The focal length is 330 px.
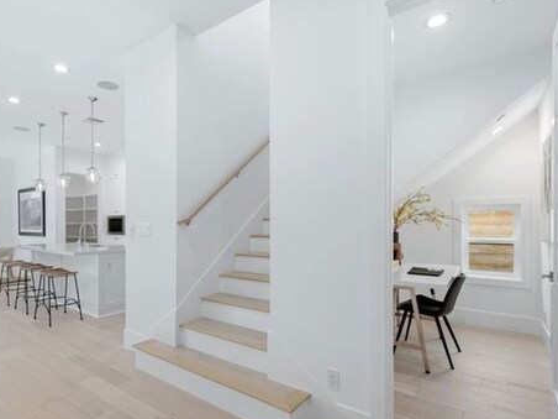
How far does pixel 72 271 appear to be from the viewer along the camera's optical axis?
442 cm

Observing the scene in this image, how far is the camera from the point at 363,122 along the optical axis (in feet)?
5.99

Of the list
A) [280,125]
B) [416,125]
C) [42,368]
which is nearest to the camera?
[280,125]

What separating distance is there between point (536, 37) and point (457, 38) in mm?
620

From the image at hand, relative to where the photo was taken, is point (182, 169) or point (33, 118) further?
point (33, 118)

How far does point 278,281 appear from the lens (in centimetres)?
212

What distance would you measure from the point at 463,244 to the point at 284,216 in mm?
3166

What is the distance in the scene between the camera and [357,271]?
1.82m

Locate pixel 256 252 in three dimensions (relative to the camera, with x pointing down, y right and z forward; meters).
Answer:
(0.44, -0.24, 3.25)

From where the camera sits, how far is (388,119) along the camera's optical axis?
1799 mm

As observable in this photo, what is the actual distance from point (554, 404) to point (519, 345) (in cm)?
167

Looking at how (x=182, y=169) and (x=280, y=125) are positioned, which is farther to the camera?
(x=182, y=169)

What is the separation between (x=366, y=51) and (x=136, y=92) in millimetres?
2255

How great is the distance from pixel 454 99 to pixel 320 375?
2.88 metres

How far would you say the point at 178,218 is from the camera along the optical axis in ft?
9.04

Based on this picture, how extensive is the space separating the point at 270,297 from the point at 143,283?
1461mm

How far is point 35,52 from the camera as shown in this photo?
3.20 meters

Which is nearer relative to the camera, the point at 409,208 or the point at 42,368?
the point at 42,368

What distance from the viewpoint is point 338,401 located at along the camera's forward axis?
1869 millimetres

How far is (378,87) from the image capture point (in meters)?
1.78

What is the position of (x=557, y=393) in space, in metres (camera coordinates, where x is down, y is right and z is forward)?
(1.04, 1.56, 1.92)

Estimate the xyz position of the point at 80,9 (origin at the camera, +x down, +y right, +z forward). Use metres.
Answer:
(-1.62, -1.62, 2.61)

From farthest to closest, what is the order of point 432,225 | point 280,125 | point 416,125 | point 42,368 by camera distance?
point 432,225 > point 416,125 > point 42,368 > point 280,125
